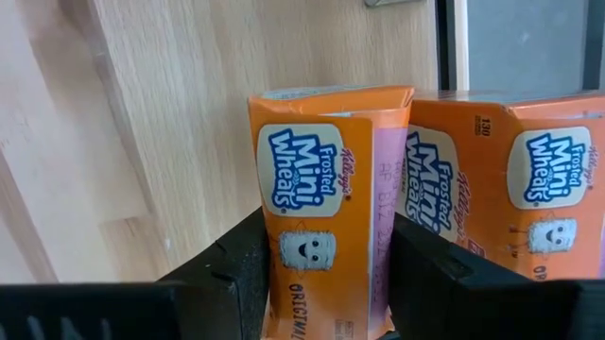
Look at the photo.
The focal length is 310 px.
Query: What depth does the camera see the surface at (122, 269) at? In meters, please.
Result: The depth is 0.250m.
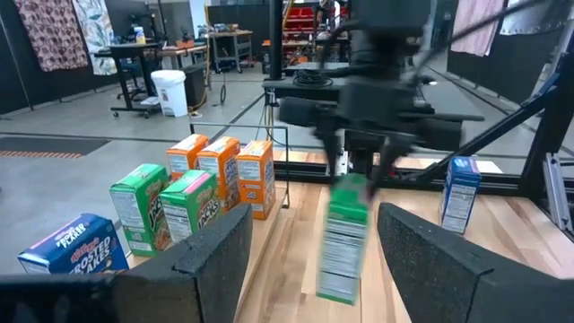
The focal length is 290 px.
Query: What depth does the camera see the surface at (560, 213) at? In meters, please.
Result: The depth is 0.551m.
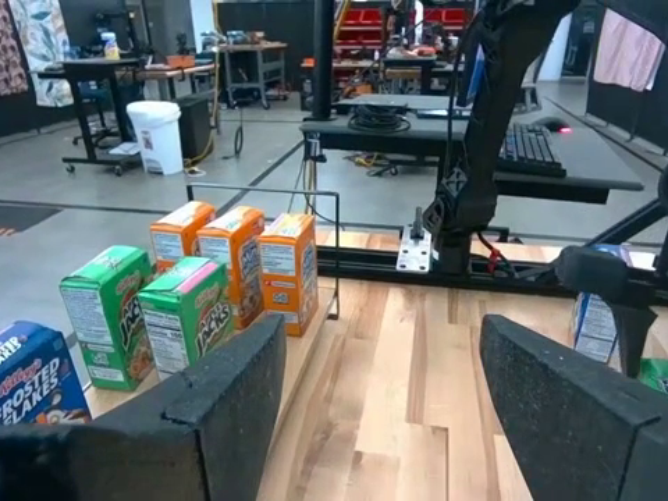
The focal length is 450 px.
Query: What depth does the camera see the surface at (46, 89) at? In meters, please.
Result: The depth is 5.319m.
